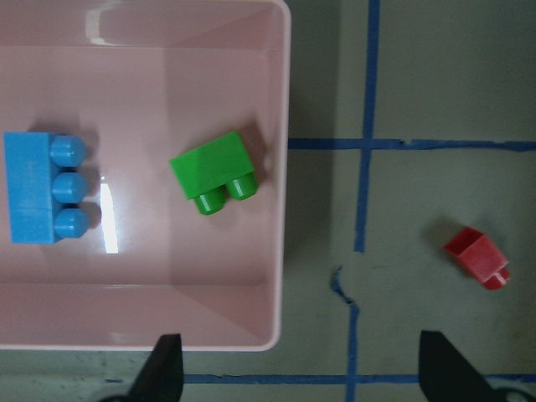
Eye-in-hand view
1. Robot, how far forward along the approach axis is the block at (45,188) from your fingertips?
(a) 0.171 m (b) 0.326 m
(a) 0.171 m
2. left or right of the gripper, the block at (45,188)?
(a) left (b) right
(a) left
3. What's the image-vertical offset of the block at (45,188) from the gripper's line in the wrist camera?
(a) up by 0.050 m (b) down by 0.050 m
(a) up by 0.050 m
